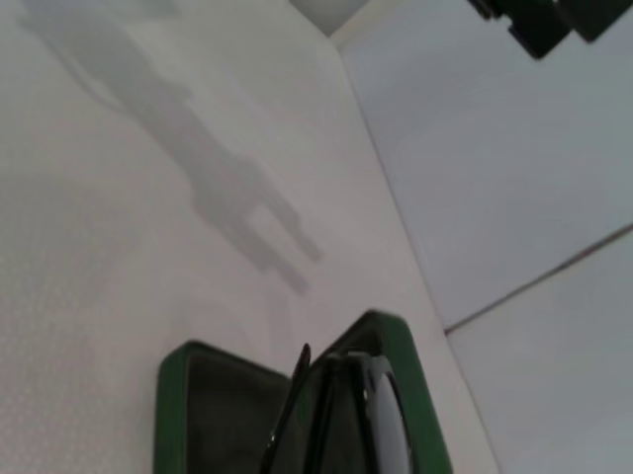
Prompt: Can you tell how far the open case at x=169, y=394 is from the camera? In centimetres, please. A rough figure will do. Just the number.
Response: 22

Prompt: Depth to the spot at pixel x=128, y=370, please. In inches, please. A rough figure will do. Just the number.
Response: 9

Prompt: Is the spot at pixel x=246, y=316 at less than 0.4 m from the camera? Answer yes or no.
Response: Yes.

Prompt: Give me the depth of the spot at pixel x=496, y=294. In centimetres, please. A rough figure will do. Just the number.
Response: 44

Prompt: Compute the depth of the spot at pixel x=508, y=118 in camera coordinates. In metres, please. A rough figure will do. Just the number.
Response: 0.47

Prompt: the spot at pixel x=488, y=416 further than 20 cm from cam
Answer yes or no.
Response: Yes.

